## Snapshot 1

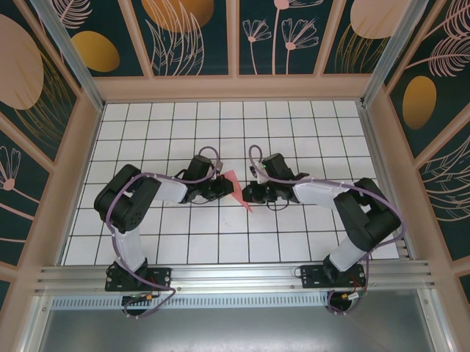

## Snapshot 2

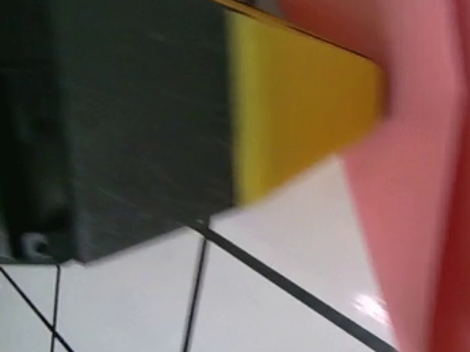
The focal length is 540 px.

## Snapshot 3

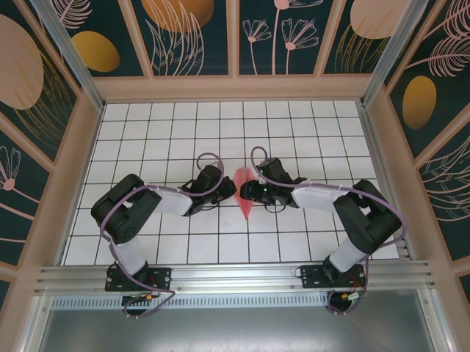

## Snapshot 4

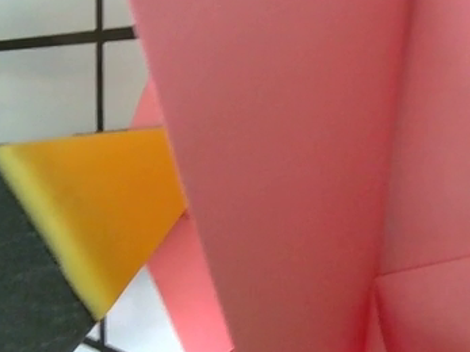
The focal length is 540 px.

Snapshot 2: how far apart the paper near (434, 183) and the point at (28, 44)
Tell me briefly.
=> Around 86 mm.
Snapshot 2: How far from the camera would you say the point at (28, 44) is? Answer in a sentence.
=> It's 104 mm away.
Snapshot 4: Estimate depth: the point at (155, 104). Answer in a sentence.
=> That's 154 mm.
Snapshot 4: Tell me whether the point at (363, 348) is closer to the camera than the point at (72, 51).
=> Yes.
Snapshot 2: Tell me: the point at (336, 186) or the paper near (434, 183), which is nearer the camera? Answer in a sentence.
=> That's the paper near (434, 183).
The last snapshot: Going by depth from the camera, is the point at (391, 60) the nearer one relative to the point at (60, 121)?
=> Yes.
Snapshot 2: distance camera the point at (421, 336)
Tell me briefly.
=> 119 mm.
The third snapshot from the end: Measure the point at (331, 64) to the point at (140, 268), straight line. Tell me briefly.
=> Somewhere around 135 mm.
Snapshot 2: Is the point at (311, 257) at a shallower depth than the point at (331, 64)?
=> No.
